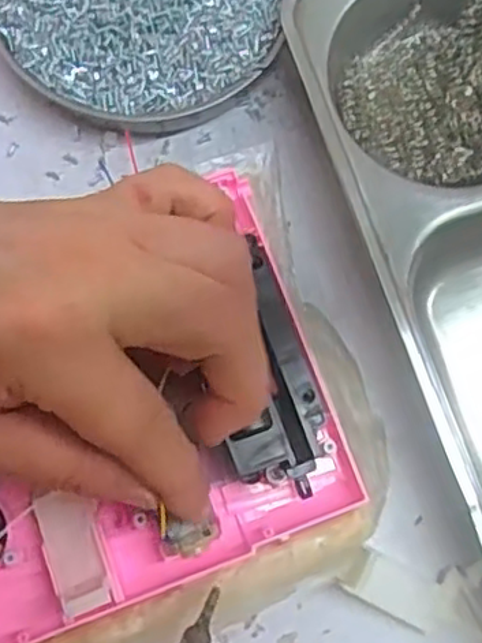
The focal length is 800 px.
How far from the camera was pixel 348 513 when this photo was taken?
0.929ft

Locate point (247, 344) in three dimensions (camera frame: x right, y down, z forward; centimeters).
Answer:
(0.2, 0.6, 22.7)

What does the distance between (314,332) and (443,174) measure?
0.275ft

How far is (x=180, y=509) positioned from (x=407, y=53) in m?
0.216

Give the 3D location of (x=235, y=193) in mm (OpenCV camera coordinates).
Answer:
(-2, -49, 304)

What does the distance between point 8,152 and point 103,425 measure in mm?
177

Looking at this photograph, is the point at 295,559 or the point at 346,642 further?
the point at 346,642

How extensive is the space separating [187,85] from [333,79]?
61mm

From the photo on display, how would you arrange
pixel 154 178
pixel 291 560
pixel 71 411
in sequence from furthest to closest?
1. pixel 291 560
2. pixel 154 178
3. pixel 71 411

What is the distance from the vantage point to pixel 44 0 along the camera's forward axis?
0.333m

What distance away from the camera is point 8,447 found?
8.98 inches

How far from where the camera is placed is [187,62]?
335 millimetres

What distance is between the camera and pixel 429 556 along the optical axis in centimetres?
31.5

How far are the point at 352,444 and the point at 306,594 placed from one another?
0.209 ft

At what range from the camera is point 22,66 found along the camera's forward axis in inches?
13.11

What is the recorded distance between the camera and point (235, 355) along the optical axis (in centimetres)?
22.4

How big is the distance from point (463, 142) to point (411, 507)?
147mm

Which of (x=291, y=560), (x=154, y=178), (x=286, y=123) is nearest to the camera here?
(x=154, y=178)

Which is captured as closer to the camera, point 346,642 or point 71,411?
point 71,411

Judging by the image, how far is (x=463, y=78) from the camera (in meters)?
0.330

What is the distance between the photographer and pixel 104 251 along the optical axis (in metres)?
0.224

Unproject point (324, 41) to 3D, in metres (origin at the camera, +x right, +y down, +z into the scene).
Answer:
(0.034, -0.116, 0.326)

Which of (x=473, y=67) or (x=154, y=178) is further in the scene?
(x=473, y=67)
